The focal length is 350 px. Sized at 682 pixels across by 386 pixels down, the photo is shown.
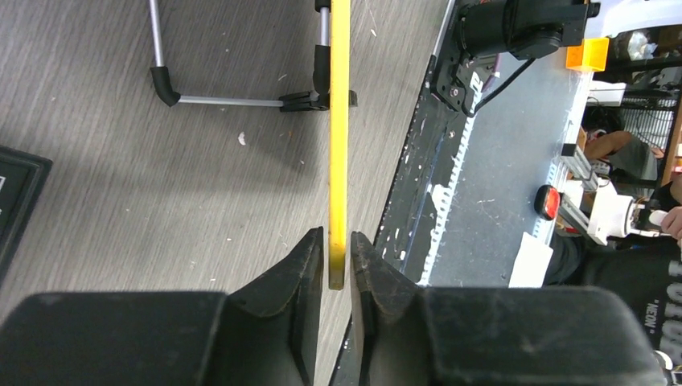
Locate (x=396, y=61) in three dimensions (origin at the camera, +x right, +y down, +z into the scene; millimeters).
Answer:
(63, -150, 388)

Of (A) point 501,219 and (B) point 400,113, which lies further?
(A) point 501,219

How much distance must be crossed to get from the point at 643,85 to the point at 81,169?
4108 mm

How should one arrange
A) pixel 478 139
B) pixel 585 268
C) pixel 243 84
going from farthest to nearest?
pixel 585 268, pixel 478 139, pixel 243 84

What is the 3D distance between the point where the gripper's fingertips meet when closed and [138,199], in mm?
164

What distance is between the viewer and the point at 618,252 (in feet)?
3.36

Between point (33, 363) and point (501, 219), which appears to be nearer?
point (33, 363)

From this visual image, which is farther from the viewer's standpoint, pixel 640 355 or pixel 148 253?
pixel 148 253

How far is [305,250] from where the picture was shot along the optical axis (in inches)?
4.56

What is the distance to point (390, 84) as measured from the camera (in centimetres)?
38.8

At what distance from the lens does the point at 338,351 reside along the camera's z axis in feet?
1.29

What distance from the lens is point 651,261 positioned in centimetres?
98.8

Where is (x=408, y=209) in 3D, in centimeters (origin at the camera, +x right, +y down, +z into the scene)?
(8.6, 1.8, 43.8)

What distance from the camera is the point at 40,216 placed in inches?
8.10

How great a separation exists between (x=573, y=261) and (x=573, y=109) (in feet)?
1.51

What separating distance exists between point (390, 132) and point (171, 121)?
0.769 ft

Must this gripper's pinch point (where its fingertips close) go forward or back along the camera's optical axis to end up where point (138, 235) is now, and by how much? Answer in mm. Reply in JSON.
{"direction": "forward", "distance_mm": 92}

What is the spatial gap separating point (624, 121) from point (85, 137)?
418.5cm

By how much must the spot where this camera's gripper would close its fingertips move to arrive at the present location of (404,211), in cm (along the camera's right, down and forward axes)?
(8.3, 0.2, 28.5)

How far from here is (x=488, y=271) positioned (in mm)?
608

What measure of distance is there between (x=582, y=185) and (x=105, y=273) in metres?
1.02

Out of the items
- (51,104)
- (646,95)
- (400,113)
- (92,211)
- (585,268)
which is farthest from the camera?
(646,95)

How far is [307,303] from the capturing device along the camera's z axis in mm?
95

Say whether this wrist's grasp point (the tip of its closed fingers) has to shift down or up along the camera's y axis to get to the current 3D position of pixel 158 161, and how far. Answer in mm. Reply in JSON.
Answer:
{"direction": "up", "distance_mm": 42}

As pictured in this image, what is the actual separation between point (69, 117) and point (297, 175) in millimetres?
172

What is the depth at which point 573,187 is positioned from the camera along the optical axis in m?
0.86

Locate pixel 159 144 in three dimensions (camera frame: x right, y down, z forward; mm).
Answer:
(-127, -36, 243)
